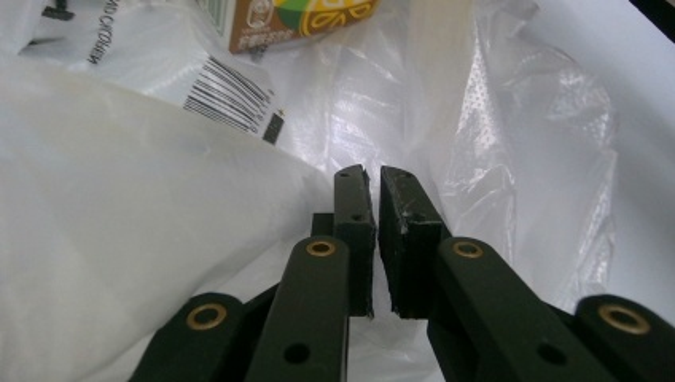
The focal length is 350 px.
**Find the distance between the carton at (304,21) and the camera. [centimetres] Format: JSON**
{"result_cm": 12.0}

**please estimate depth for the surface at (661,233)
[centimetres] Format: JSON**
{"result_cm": 19.5}

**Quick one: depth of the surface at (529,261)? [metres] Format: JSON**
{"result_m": 0.178}

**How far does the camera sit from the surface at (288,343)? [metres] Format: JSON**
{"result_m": 0.051}

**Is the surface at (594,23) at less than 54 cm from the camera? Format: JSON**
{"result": true}

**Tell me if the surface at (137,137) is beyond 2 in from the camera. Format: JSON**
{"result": true}

